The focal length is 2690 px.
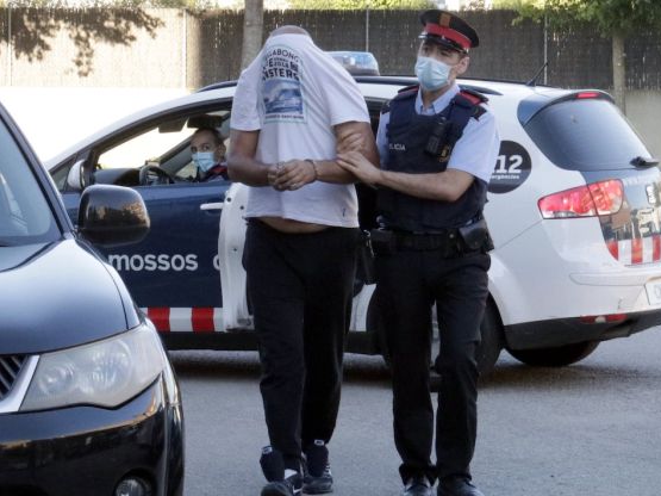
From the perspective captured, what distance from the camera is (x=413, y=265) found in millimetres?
9605

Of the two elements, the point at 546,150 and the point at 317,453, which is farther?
the point at 546,150

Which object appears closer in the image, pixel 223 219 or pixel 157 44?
pixel 223 219

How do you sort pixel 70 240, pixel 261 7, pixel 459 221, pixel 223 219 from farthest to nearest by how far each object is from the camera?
1. pixel 261 7
2. pixel 223 219
3. pixel 459 221
4. pixel 70 240

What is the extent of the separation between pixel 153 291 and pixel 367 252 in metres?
3.90

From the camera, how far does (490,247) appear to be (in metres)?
9.71

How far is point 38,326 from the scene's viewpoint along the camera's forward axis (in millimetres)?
6743

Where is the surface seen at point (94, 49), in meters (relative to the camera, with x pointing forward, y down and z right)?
(51.15, -3.77, -4.48)

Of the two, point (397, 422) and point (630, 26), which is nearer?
point (397, 422)

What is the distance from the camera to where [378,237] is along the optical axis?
971 cm

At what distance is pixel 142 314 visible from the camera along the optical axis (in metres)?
7.56

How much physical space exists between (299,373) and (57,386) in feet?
10.1

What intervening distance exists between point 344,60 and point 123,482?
25.2ft

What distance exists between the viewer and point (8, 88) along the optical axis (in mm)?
50778

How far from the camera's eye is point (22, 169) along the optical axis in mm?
8566

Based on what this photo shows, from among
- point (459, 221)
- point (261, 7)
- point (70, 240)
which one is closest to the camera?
point (70, 240)

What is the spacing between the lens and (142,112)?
1439 cm

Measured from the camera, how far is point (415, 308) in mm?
9661

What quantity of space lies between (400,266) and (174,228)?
420 centimetres

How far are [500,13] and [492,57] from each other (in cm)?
88

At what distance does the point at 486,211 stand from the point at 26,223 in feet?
17.5

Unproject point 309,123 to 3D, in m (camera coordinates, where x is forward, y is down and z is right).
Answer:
(9.62, -0.45, -0.08)

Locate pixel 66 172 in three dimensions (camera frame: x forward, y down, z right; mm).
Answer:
(14587, -410, -1433)
